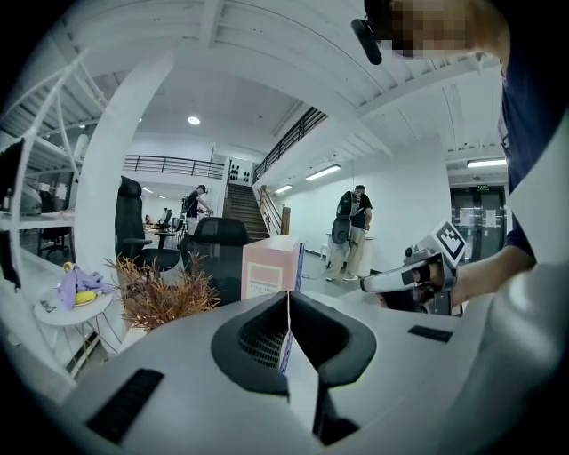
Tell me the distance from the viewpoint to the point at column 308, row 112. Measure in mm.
2738 millimetres from the camera.

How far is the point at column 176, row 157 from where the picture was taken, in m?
I'd estimate 4.472 metres.

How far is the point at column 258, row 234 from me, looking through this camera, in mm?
It's roughly 3707 millimetres from the lens.

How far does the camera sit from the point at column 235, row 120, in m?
Estimated at 4.802 metres.

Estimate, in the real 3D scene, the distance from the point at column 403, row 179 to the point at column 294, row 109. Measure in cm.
Around 514.3 centimetres.

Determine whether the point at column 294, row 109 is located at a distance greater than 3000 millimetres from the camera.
yes

